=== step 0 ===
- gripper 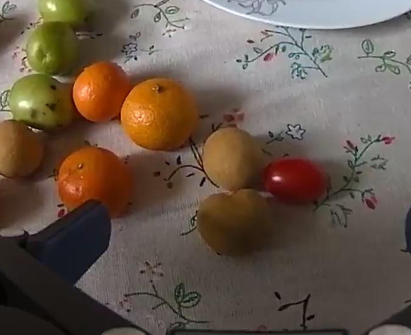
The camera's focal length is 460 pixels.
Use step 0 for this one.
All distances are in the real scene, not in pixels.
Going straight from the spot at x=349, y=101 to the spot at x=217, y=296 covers 5 in.
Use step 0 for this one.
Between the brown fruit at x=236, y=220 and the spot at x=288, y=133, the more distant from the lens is the spot at x=288, y=133.
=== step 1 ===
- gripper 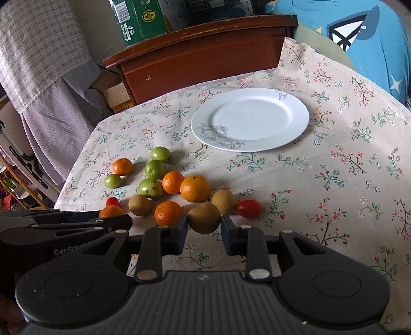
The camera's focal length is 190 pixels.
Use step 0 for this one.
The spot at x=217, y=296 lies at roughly 7 in from the camera.
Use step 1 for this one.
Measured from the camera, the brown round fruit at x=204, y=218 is 5 in away.
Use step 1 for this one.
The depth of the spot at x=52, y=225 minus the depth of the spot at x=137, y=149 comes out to -9 in.
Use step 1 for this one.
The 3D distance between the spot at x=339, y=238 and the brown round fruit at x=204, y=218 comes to 5 in.
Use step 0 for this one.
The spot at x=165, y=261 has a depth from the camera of 8 in.
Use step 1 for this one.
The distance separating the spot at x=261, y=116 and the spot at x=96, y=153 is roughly 14 in.
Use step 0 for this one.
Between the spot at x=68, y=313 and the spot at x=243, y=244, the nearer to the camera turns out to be the spot at x=68, y=313.
